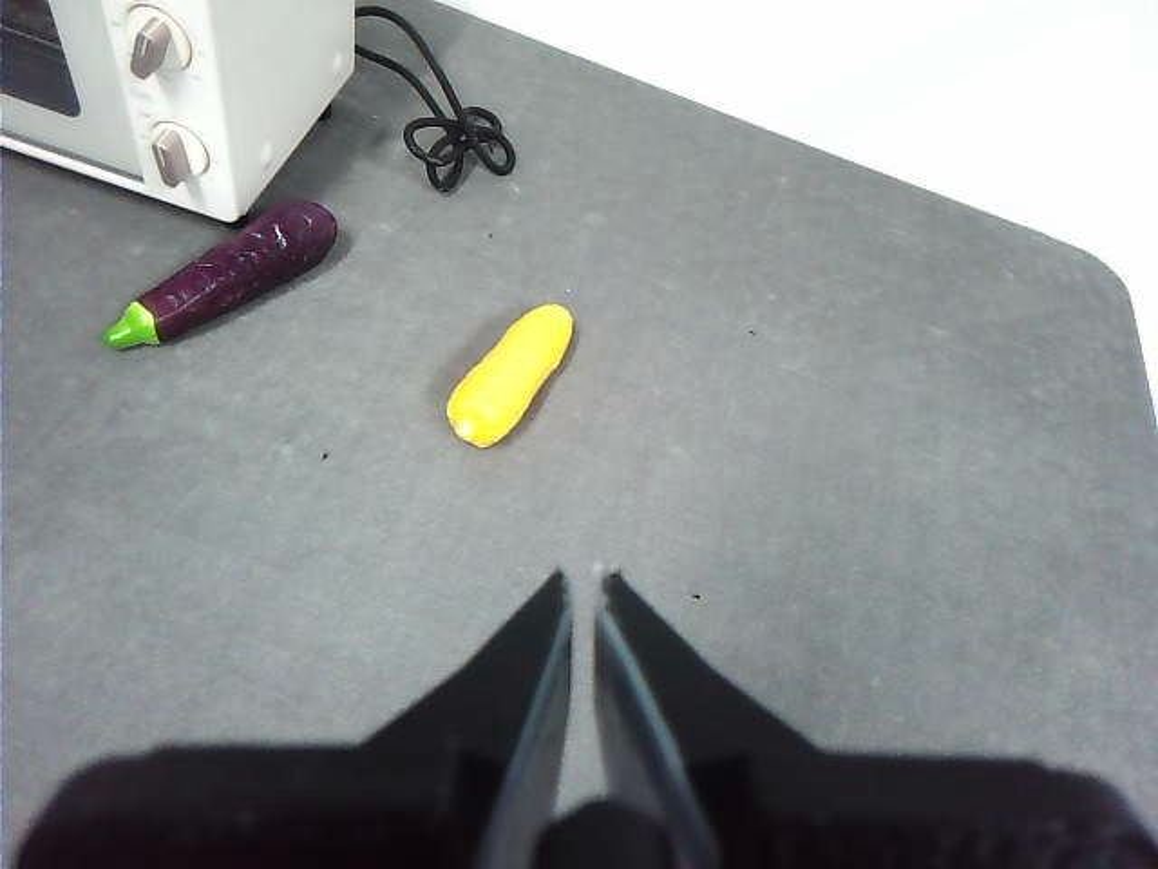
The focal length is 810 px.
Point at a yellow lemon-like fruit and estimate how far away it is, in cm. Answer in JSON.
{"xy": [511, 373], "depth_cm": 52.1}
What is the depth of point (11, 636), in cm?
40.1
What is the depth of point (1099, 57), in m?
0.698
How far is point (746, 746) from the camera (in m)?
0.079
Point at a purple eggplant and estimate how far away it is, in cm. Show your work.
Pixel: (227, 272)
Edges: (107, 344), (333, 215)
Span in pixels = √((333 − 107)² + (344 − 215)²) = 260 px
Physical span ≈ 16.6 cm
Distance from the camera = focal length × physical span ÷ span in pixels = 810 × 16.6 ÷ 260 = 51.7 cm
